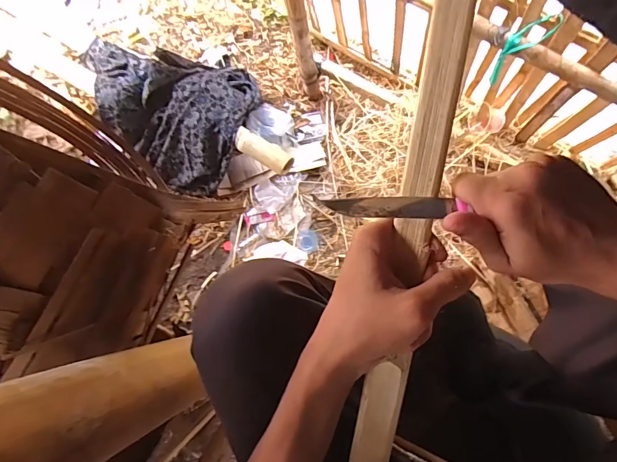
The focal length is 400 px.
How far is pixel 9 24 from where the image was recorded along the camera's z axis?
1.366m

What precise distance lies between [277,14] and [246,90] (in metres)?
0.304

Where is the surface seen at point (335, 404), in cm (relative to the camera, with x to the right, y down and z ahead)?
(1.9, 11.7, 26.5)

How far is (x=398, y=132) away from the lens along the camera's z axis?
114.5 centimetres

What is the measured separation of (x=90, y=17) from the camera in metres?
1.417

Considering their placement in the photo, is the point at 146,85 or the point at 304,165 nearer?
the point at 146,85

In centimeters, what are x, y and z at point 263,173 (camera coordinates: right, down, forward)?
(-13.0, -17.2, 122.8)

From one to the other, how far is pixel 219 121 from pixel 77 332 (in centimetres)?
80.4

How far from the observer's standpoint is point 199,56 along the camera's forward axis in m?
1.358

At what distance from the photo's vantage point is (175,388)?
1.326ft

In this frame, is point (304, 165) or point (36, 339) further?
point (304, 165)

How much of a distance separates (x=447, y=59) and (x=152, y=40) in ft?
4.612

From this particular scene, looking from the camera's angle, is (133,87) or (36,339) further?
(133,87)

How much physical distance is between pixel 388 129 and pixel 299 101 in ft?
1.085

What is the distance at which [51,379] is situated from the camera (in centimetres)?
29.8

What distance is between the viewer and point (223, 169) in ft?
3.956

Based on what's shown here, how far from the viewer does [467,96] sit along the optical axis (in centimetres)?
118.9

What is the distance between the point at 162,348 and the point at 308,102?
105.2 cm

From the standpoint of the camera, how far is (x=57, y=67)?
4.467 ft

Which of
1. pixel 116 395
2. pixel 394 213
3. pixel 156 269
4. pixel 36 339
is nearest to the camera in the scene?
pixel 394 213

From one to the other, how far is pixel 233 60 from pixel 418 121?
122.9cm

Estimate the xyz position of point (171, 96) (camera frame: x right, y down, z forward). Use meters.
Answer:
(-0.365, -0.363, 1.125)

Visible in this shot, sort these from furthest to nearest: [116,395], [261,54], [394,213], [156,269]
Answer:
[261,54] → [156,269] → [116,395] → [394,213]
